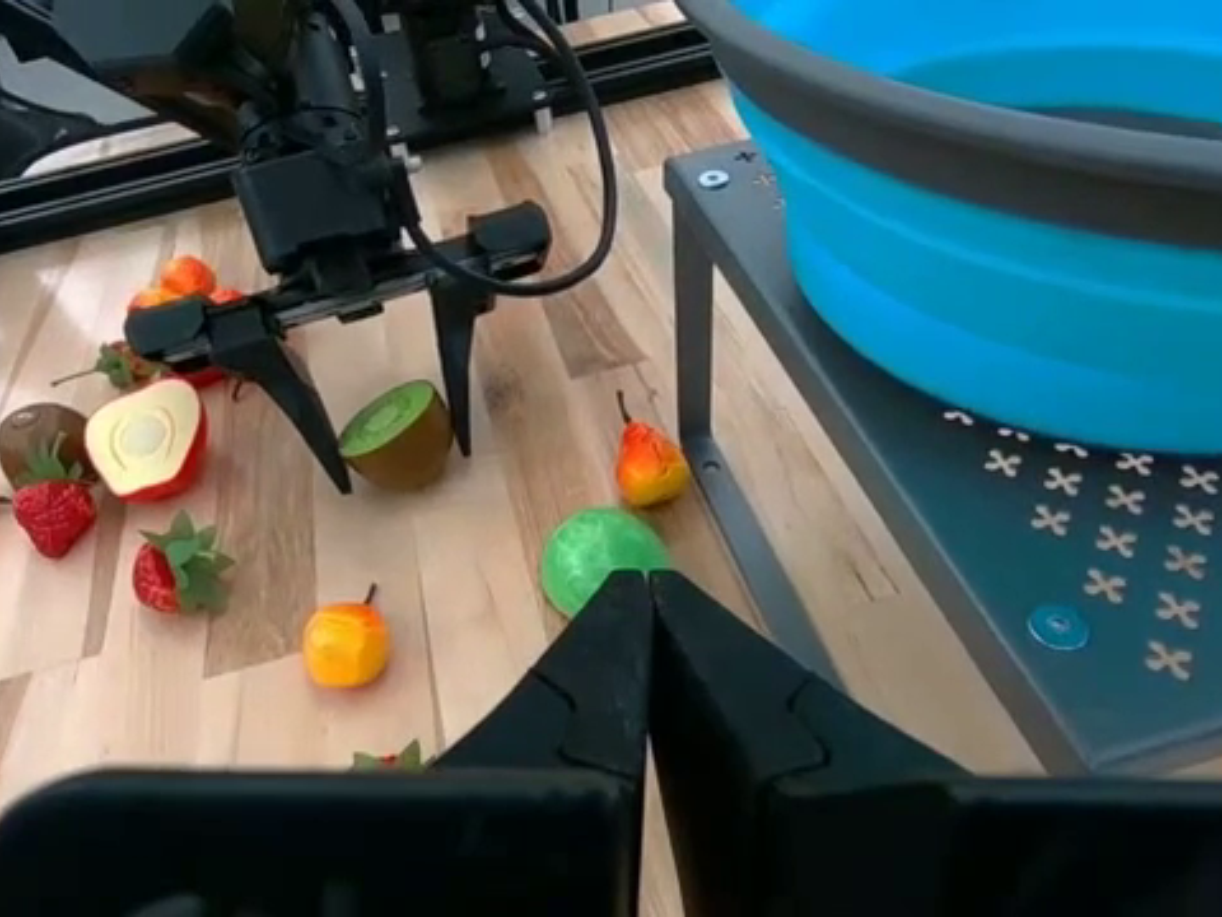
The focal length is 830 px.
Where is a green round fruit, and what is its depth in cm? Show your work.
Location: (604, 543)
Edges: (542, 582), (648, 527)
Size in pixels = √((648 − 542)² + (582 − 527)²) = 119 px
Physical size ≈ 4.6 cm
Distance = focal length × physical size / size in pixels = 830 × 4.6 / 119 = 32.1 cm
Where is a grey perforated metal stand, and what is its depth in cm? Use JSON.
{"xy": [1154, 584], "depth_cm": 14.5}
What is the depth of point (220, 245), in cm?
55.6
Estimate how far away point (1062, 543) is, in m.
0.153
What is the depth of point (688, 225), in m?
0.290
